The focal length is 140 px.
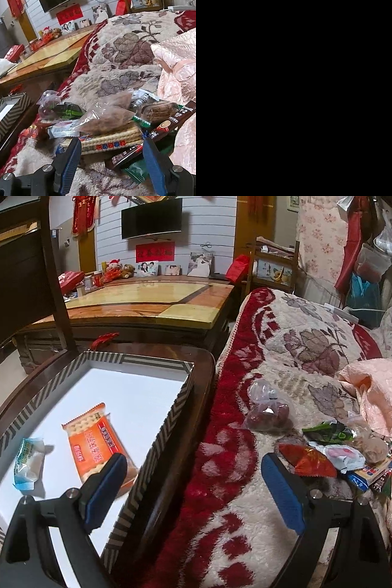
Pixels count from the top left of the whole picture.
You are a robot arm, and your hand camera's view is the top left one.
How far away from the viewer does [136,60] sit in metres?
0.41

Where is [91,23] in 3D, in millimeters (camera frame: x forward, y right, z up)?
(1920, -114, 1125)

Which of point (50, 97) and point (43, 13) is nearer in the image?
point (50, 97)

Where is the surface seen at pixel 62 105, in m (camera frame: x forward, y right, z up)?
(0.244, -0.063, -0.012)

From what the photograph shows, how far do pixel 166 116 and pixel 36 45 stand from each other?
1831 mm

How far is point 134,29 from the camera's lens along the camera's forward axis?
0.42m

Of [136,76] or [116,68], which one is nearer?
[136,76]

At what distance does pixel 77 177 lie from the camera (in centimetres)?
17.4

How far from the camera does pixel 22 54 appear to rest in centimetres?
135.0

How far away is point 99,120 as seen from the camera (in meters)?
0.17

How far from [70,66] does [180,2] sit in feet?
3.84

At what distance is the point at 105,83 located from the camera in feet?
1.14

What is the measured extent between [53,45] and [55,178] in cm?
136.8

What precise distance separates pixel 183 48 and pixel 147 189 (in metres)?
0.27

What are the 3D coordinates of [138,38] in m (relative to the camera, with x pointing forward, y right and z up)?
(0.397, 0.122, 0.187)

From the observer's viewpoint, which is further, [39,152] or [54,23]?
[54,23]

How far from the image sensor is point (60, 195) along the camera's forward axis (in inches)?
2.41

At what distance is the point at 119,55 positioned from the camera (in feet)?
1.42

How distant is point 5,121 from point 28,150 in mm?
136

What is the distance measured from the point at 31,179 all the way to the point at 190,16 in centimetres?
57.7

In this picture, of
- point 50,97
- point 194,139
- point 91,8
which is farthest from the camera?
point 91,8

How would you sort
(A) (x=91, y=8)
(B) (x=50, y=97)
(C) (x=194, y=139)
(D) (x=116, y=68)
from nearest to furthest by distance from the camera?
(C) (x=194, y=139) → (B) (x=50, y=97) → (D) (x=116, y=68) → (A) (x=91, y=8)

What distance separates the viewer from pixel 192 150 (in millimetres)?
117
